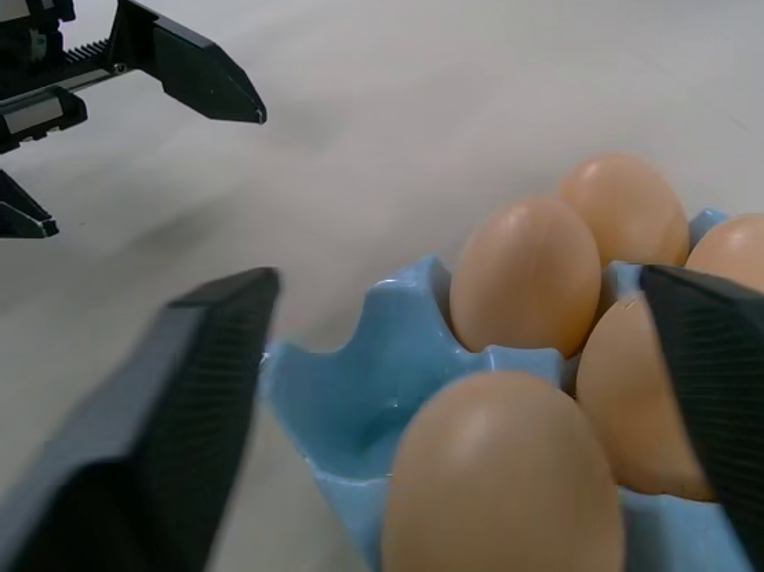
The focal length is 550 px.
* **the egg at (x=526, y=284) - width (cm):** 3.9
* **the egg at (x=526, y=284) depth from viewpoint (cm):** 13.7
